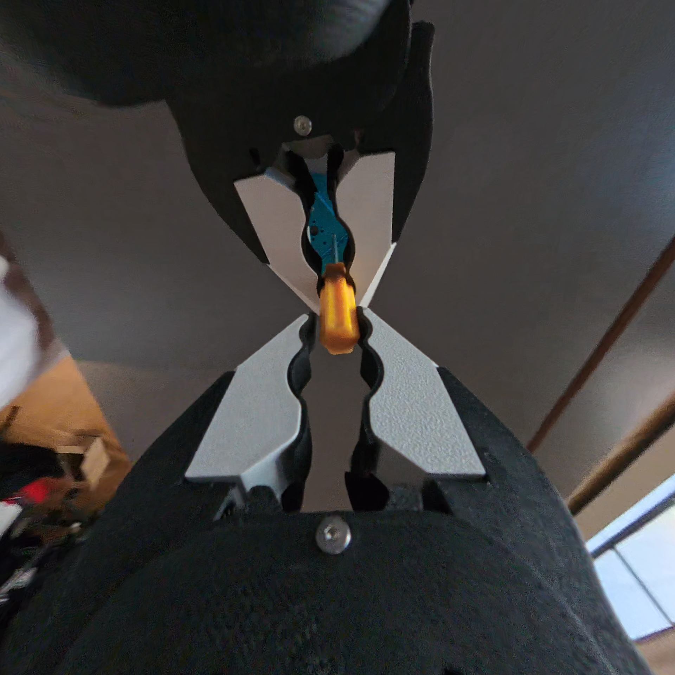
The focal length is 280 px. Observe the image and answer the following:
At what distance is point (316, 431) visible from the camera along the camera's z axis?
382 mm

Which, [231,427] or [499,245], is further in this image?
[499,245]

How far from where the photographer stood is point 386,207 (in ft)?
0.406

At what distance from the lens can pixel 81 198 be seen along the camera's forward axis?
0.682 feet

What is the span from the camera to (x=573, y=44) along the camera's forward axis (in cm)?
18.8

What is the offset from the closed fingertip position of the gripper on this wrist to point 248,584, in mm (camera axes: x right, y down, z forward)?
(-12, 52, -109)

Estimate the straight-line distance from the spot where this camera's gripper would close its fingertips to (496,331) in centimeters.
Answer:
24.7

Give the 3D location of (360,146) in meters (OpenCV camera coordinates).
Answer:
(0.009, -0.072, 0.107)

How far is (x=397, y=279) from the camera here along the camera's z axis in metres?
0.271

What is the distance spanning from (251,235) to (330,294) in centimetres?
4.5

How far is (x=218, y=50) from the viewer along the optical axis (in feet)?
0.131

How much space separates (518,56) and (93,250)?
34.2cm

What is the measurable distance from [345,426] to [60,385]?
2141mm

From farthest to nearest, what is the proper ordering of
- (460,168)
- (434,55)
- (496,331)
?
(496,331) > (460,168) > (434,55)

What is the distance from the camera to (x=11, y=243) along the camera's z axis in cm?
22.0

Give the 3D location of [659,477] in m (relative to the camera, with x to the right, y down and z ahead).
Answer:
(2.933, 1.275, 2.583)

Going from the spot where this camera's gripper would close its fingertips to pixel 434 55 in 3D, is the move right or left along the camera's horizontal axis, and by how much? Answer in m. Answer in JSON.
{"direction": "right", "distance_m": 0.065}

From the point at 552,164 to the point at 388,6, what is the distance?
22.6cm

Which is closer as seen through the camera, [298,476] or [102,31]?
[102,31]

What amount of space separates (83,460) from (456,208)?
105.85 inches

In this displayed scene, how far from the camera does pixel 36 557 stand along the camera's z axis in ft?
6.250

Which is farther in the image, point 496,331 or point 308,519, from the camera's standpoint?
point 496,331

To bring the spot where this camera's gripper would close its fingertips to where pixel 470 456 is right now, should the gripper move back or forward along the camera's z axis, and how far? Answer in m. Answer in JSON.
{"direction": "back", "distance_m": 0.086}

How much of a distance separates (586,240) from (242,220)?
1.038 feet

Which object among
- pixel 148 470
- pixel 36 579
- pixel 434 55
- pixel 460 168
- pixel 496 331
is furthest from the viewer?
pixel 36 579

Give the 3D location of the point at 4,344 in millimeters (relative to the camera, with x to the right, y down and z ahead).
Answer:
(-293, 6, 249)

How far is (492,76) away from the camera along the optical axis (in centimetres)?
19.4
